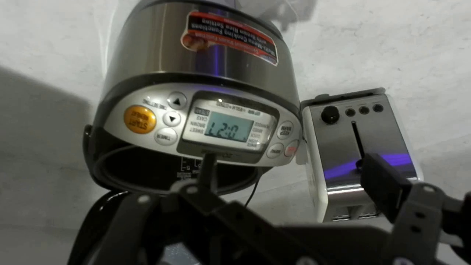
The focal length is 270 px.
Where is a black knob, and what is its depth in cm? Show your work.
Position in the image: (329, 115)
Opposite edges: (322, 110), (338, 118)
Apparent size = √((338 − 322)² + (118 − 110)²) = 18 px
True size ≈ 2.9 cm
Depth = focal length × true size ÷ apparent size = 270 × 2.9 ÷ 18 = 43.5 cm
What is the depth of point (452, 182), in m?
0.67
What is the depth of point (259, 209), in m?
0.97
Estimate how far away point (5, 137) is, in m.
0.54
